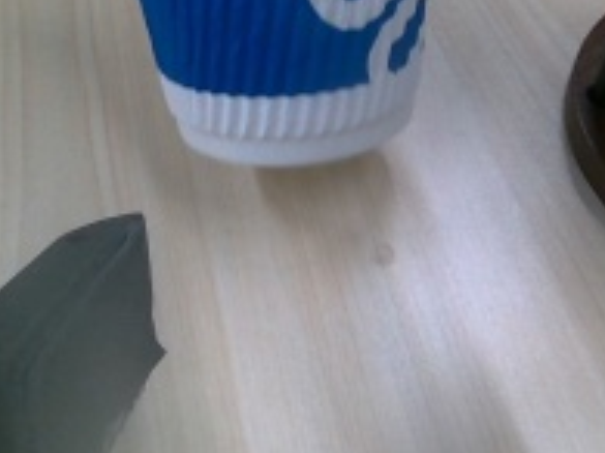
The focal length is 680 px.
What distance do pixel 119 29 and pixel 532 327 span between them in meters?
0.156

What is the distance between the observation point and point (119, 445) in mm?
151

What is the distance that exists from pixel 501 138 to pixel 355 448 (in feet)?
0.304

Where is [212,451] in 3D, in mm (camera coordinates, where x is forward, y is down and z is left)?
(148, 48, 19)

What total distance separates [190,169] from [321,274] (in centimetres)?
4.9

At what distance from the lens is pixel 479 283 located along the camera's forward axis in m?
0.161

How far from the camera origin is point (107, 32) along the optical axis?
0.219m

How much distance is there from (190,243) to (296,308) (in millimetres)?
33

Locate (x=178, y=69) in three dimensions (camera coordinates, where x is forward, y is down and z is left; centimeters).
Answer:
(13.4, -3.1, 2.4)

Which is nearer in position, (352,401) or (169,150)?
(352,401)

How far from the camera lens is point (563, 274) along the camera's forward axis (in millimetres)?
160

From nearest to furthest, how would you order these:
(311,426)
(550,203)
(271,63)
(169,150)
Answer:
(271,63) → (311,426) → (550,203) → (169,150)

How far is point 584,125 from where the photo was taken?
170 millimetres

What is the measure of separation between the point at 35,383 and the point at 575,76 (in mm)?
162

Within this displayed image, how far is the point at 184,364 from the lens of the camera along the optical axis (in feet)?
0.521

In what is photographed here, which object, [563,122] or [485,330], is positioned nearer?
[485,330]

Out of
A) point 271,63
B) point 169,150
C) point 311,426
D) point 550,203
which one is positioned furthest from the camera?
point 169,150

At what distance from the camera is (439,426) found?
0.145 meters

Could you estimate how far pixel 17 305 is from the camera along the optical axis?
0.070m

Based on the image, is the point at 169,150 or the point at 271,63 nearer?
the point at 271,63

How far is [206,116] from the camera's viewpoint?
13.7cm

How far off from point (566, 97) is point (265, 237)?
9.2cm

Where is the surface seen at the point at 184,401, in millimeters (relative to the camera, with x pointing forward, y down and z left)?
(154, 39, 26)
